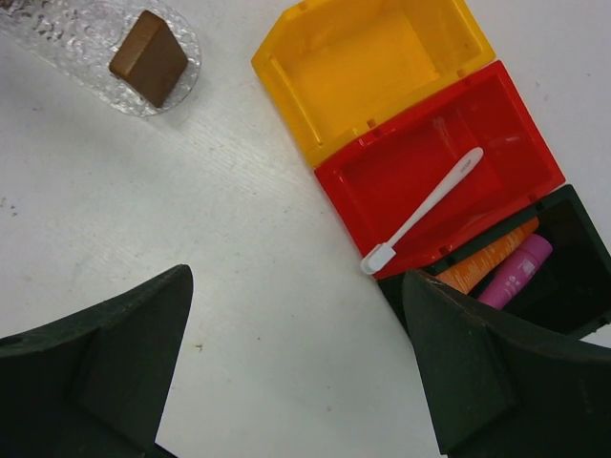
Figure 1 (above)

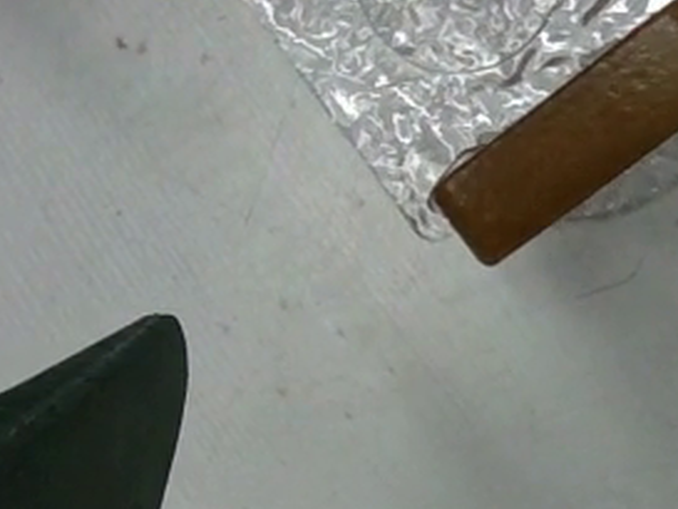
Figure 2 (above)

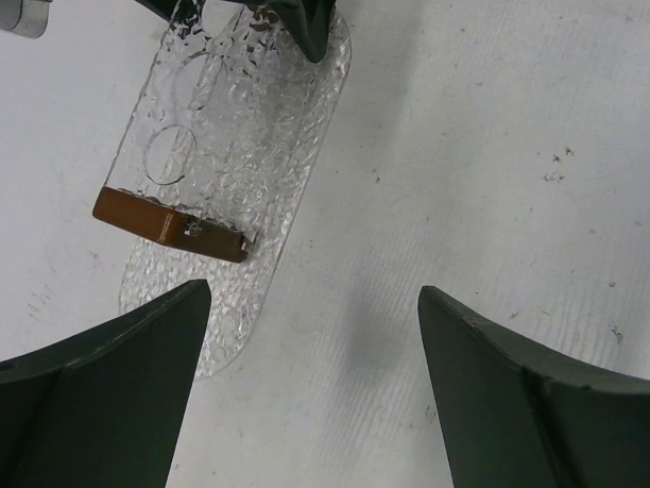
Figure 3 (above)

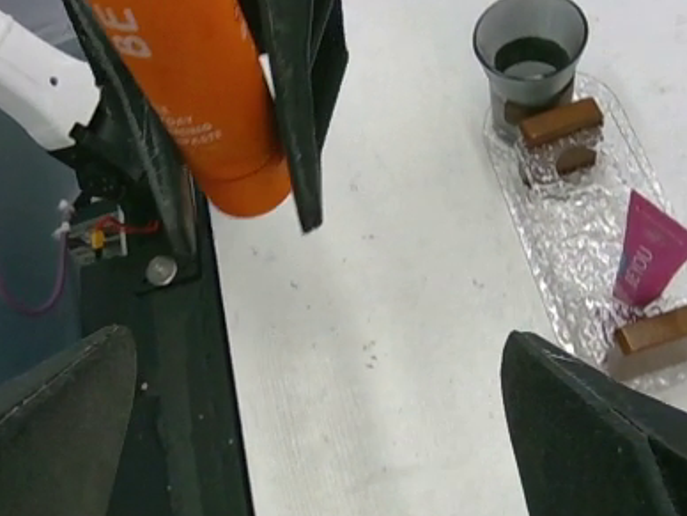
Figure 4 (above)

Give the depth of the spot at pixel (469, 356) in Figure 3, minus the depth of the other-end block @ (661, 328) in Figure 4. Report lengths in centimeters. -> -34 cm
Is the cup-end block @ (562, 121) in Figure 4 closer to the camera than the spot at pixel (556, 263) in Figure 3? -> no
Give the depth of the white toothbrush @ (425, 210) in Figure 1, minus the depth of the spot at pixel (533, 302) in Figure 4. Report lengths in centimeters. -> -20 cm
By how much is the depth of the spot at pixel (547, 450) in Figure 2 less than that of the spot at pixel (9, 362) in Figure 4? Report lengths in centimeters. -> 38 cm
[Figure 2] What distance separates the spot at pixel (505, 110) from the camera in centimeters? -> ~18 cm
